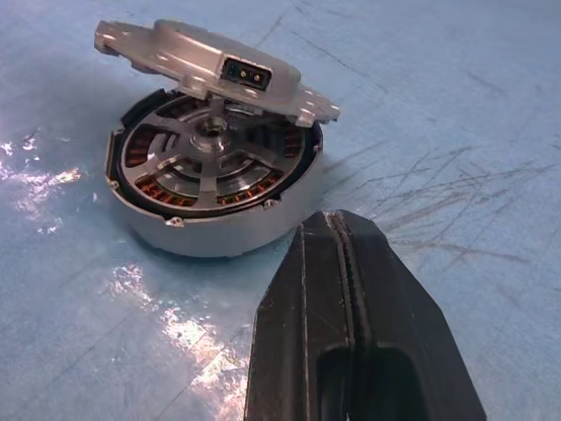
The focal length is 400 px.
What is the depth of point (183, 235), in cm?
15.3
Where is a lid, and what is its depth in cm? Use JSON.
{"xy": [209, 64], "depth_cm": 13.7}
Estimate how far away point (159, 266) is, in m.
0.17
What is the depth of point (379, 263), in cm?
7.3
